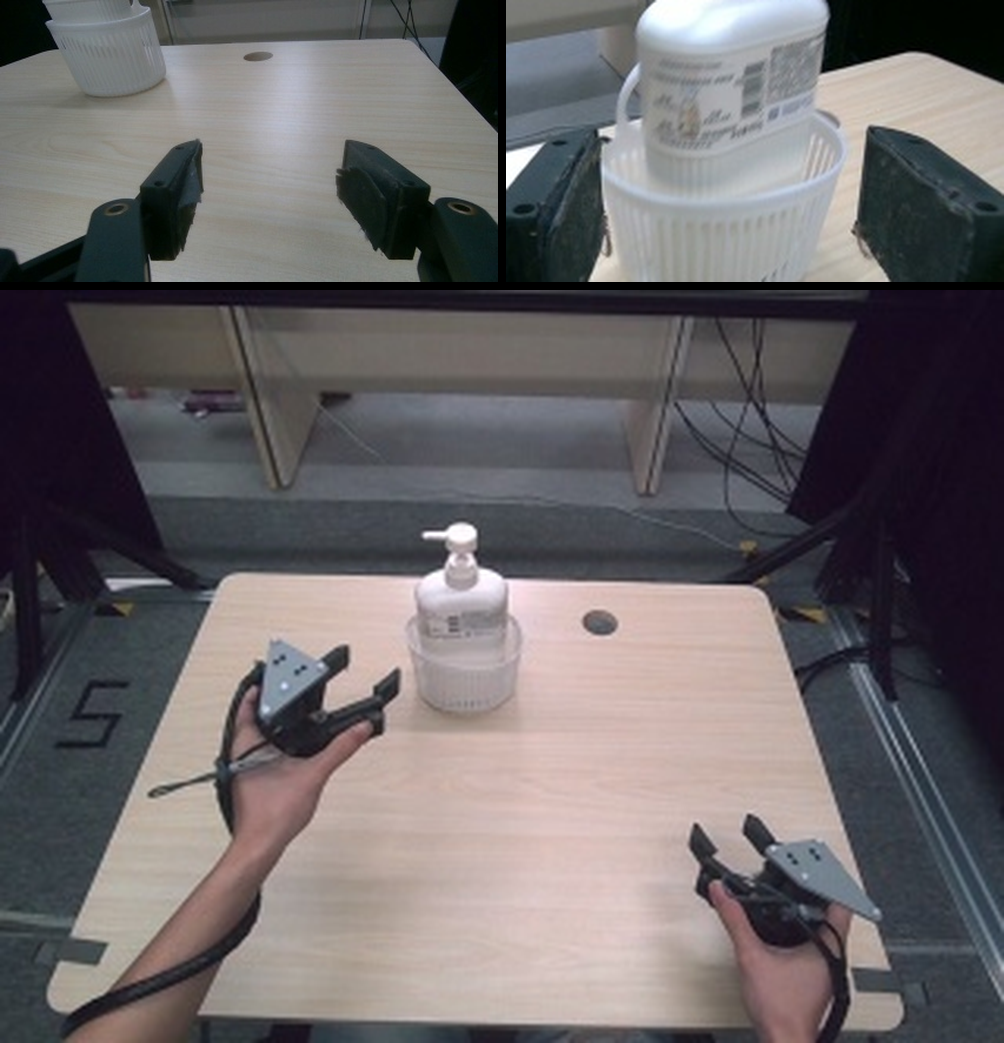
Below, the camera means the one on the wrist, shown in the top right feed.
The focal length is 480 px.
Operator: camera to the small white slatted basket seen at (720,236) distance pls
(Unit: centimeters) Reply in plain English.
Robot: In this image, the depth of the small white slatted basket seen at (720,236) is roughly 24.6 centimetres.
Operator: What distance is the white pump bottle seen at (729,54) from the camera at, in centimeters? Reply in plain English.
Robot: The distance from the camera to the white pump bottle seen at (729,54) is 20.3 centimetres.
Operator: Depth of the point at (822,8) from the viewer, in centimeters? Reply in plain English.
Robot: The depth of the point at (822,8) is 23.3 centimetres.
